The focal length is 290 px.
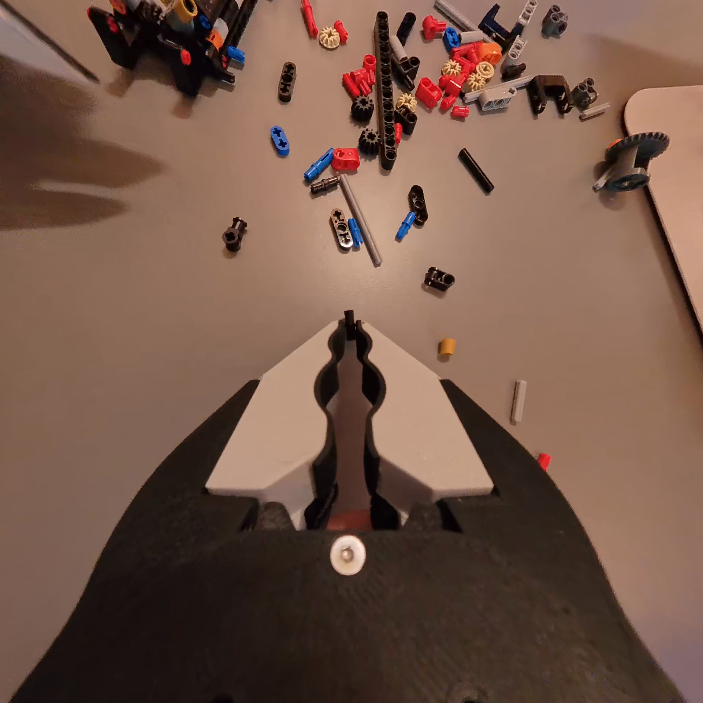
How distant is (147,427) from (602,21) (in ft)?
1.345

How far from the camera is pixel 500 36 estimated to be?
0.645ft

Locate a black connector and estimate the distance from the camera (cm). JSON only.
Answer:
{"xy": [234, 234], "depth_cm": 15.0}

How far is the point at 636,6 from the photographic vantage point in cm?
22.9

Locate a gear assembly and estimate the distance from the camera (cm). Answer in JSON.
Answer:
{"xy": [631, 163], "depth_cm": 18.1}

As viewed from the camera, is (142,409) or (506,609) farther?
(142,409)

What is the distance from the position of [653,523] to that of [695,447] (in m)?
0.055

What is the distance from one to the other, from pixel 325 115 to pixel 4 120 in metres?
0.163

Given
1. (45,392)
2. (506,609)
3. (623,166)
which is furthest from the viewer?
(623,166)

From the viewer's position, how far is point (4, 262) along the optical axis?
0.139 meters

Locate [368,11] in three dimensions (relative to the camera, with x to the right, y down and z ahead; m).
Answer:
(0.011, -0.221, 0.192)

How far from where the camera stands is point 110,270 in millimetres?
145

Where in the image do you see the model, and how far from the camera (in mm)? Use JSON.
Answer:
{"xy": [171, 42], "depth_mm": 150}

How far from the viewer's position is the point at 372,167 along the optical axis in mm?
176

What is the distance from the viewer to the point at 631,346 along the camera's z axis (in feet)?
0.598

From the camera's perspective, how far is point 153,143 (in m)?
0.158

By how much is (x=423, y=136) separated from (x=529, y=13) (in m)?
0.128

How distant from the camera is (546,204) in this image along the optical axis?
190 mm

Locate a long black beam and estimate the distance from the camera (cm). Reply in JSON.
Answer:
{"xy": [383, 95], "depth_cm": 17.8}

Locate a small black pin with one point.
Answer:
(348, 319)

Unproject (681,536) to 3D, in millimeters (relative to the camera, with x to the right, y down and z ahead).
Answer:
(187, 105, 167)

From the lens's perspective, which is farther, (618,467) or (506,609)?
(618,467)
